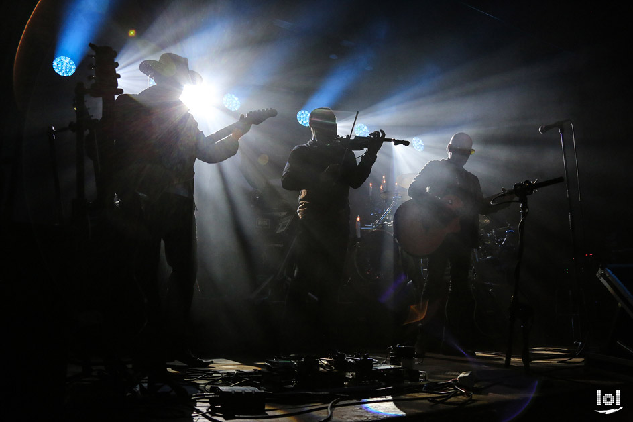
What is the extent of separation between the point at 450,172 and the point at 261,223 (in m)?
3.26

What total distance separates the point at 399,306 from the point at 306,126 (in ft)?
16.8

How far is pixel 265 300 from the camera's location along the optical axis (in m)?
4.63

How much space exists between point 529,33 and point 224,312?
563 centimetres

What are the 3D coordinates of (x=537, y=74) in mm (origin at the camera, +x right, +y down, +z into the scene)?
(3541, -2192, 7465)

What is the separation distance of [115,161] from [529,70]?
23.1 ft

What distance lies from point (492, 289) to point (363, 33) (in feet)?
13.6

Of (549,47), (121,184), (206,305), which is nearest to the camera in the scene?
(121,184)

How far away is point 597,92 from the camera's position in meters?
7.21

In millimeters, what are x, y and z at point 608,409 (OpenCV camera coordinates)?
(1526, 1037, 2434)

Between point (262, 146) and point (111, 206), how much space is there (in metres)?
7.34

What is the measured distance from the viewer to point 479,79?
7934 millimetres

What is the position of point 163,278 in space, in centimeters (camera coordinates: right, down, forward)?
(-144, 63, 437)

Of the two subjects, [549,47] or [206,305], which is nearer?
[206,305]

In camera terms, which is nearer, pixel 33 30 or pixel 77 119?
pixel 77 119

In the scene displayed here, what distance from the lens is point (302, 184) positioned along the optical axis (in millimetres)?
3465

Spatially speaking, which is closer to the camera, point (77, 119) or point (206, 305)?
point (77, 119)

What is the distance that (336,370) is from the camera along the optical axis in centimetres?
249

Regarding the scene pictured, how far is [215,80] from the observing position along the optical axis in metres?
7.84

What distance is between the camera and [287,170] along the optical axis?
352cm

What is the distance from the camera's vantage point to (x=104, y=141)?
238 centimetres

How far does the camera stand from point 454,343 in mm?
3896

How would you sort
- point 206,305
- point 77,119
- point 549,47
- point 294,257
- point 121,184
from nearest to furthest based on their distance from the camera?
point 121,184
point 77,119
point 294,257
point 206,305
point 549,47
